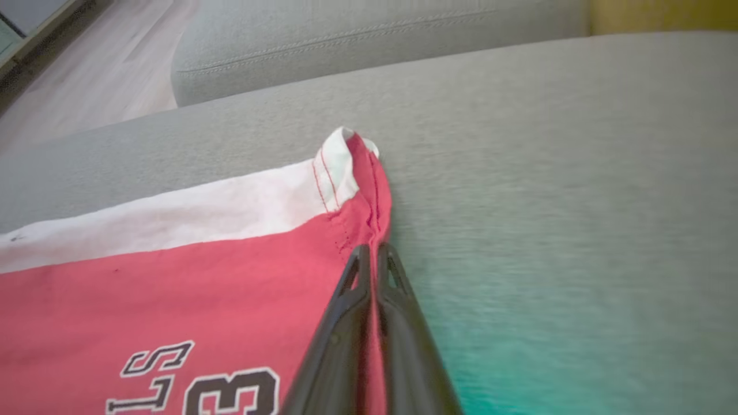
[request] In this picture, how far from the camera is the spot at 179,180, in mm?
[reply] 177 mm.
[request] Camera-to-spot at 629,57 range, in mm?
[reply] 160 mm.
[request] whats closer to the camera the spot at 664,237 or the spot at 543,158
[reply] The spot at 664,237.
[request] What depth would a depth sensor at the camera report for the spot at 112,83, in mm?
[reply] 1276 mm.
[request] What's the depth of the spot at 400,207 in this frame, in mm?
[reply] 133 mm.
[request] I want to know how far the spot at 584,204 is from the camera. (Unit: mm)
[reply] 117 mm.
